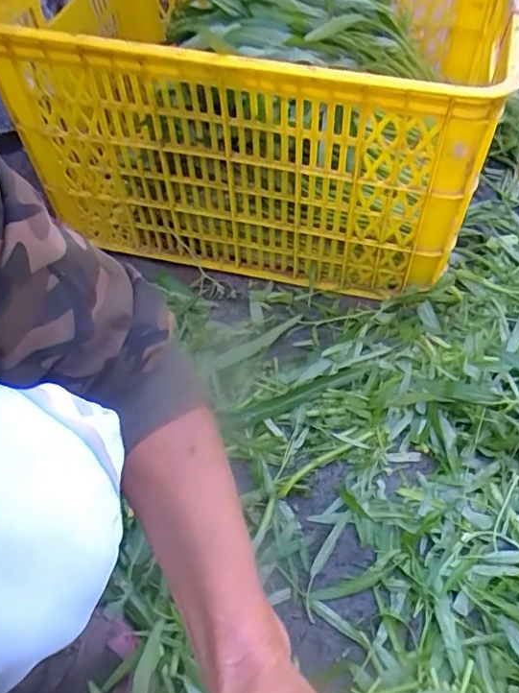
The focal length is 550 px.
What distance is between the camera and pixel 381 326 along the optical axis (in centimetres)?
74.2

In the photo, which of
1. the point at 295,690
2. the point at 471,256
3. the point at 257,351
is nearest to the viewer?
the point at 295,690

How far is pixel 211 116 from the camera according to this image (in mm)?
648

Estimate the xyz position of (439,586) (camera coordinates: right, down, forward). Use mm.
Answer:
(179, 238, 523)

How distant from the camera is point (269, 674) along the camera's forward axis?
0.787 ft

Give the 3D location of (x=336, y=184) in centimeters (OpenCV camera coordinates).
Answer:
(9.3, -19.0, 67.1)

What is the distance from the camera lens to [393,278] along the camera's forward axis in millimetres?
753

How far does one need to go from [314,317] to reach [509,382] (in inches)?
10.42

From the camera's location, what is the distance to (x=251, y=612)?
0.862 ft

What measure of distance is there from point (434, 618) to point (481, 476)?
162 millimetres

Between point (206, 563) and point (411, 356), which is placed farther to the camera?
point (411, 356)

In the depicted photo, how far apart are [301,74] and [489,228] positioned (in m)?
0.41

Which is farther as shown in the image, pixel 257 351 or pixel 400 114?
pixel 257 351

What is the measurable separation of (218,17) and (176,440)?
60.6 centimetres

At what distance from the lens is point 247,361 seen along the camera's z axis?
0.72 metres

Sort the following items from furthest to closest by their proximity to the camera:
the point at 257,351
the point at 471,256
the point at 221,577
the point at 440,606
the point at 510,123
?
the point at 510,123 > the point at 471,256 > the point at 257,351 > the point at 440,606 > the point at 221,577

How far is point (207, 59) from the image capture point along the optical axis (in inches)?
23.16

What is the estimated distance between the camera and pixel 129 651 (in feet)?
1.59

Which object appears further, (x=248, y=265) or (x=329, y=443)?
(x=248, y=265)

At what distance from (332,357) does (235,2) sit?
45.5cm

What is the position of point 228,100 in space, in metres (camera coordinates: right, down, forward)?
(-0.032, -0.263, 0.622)

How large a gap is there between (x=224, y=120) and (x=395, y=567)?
0.52m

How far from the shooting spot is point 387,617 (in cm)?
51.3
